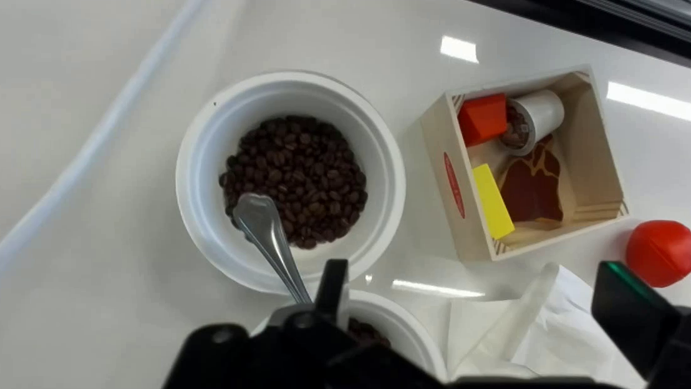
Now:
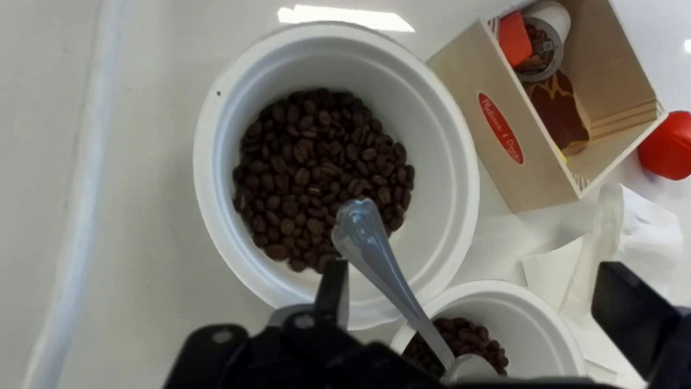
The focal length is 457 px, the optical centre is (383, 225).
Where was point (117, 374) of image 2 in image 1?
[111, 265]
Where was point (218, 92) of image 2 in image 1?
[214, 103]
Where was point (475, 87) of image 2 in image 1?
[442, 146]
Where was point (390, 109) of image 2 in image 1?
[357, 145]
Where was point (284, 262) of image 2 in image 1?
[243, 231]
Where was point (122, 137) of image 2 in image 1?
[169, 117]
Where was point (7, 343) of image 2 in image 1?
[59, 221]
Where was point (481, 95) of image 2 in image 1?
[445, 154]
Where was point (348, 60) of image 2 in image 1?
[325, 101]
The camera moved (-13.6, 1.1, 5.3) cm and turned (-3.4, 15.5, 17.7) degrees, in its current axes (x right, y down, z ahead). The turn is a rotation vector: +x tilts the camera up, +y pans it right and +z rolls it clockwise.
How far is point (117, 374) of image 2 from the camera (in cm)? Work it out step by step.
Match in image 1: (111, 265)
Lens distortion: small
Without the rotation = (111, 265) rotated by (3.4, -15.5, -17.7) degrees = (-59, 364)
Parallax in x = -59 − 117 = -176 px
Pixels from centre = -59 − 383 = -442 px
Depth = (focal length × move right − pixels from centre × move ahead) ÷ parallax = (457 × (-13.6) − (-442) × 5.3) ÷ (-176) = (-6215.2 − (-2342.6)) ÷ (-176) = -3872.6 ÷ (-176) = 22.0 cm
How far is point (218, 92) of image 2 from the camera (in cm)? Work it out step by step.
Match in image 1: (214, 103)
Lens distortion: small
Without the rotation = (214, 103) rotated by (3.4, -15.5, -17.7) degrees = (9, 140)
Parallax in x = 9 − 218 = -209 px
Pixels from centre = 9 − 383 = -374 px
Depth = (focal length × move right − pixels from centre × move ahead) ÷ parallax = (457 × (-13.6) − (-374) × 5.3) ÷ (-209) = (-6215.2 − (-1982.2)) ÷ (-209) = -4233 ÷ (-209) = 20.3 cm
